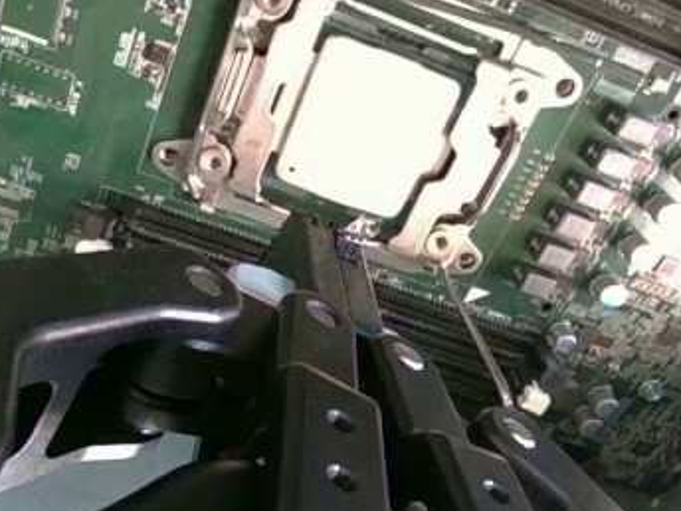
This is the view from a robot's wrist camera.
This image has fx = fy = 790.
Camera-to-cpu cover seen at (260, 62) range, in centimeters? Just the number. Answer: 20.5
What's the z-distance of the spot at pixel (588, 230) from the camera, in centimeters? Just the number. Answer: 23.5
the spot at pixel (288, 478) or the spot at pixel (390, 48) nearer to camera Answer: spot at pixel (288, 478)
Let me know the depth of the spot at pixel (462, 100). [centimeters] Just the number. Answer: 21.3
Give me the range from the camera to the spot at pixel (337, 193). [centimeters] Just the number. Answer: 22.2
Give me the direct distance from the cpu cover seen at (260, 62) to the spot at pixel (288, 478). [centimeters] Just the number. Answer: 14.7
what depth is the spot at pixel (486, 143) at
[centimeters] Just the number. Answer: 21.8
Work out how far the spot at pixel (377, 121) is from the camera's viewpoint. [centimeters] Just the number. Answer: 21.3
